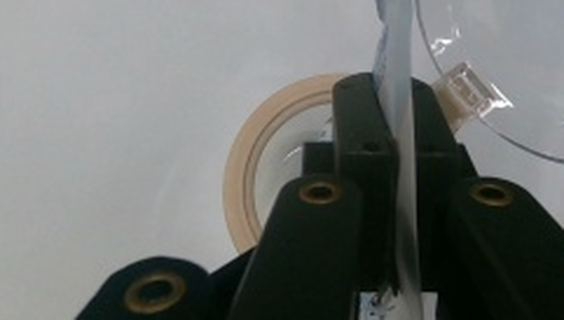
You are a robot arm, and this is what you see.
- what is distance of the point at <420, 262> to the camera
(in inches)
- 3.3 in.
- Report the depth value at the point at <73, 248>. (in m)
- 0.252 m.
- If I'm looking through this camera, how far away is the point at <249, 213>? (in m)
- 0.165 m.
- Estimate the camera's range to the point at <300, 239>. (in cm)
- 6.8 cm.
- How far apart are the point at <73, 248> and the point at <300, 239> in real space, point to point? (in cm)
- 21.1 cm.
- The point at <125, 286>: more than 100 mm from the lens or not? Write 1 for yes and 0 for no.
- 0
